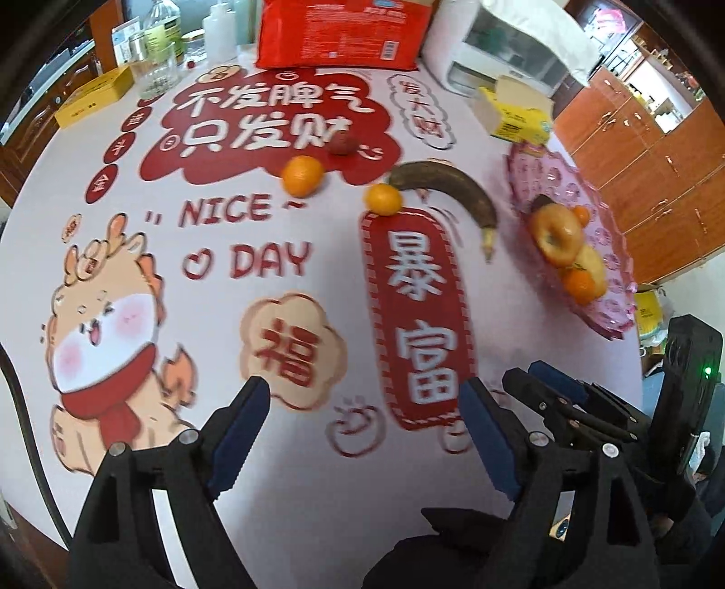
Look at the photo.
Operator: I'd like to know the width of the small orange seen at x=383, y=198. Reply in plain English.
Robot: The small orange seen at x=383, y=198 has a width of 3.6 cm.
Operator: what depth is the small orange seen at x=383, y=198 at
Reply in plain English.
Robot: From the look of it, the small orange seen at x=383, y=198 is 24.0 cm from the camera.
